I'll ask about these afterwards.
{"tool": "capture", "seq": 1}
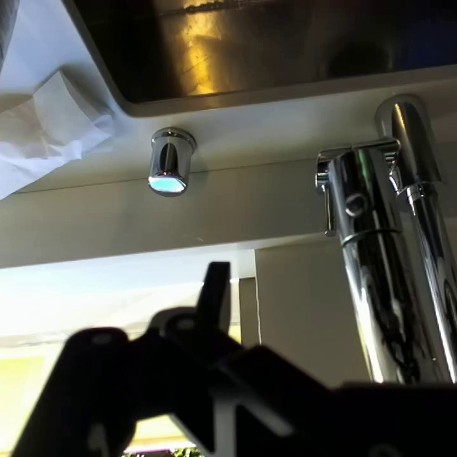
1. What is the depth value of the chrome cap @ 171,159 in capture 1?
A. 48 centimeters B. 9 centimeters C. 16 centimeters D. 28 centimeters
A
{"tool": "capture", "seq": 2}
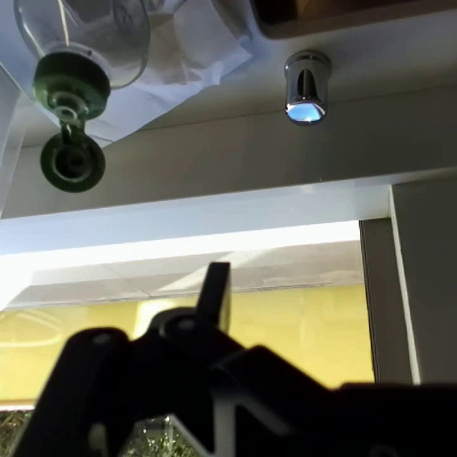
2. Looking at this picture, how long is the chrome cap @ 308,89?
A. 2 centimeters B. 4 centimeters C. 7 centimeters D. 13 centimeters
C
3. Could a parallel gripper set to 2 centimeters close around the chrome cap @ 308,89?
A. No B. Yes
A
